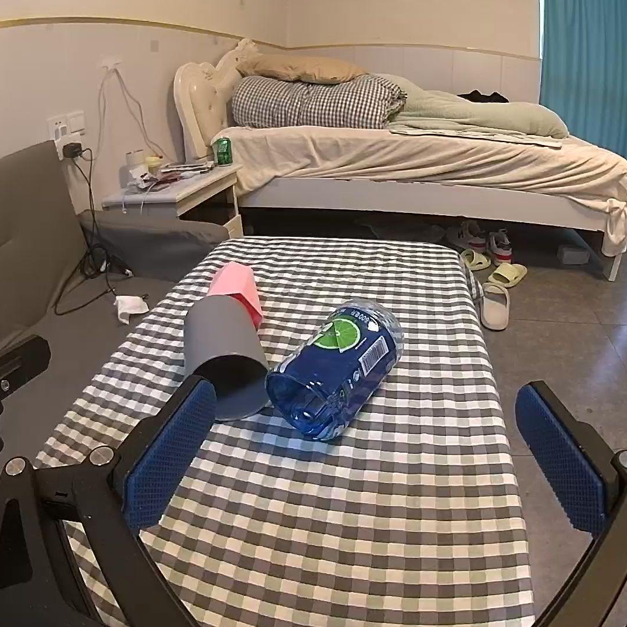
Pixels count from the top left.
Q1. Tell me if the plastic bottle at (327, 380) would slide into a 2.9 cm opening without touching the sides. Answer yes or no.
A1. no

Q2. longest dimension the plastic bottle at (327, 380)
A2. The longest side of the plastic bottle at (327, 380) is approximately 12.2 cm.

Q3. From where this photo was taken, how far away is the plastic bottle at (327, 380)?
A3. The plastic bottle at (327, 380) sits 23.6 cm from the camera.

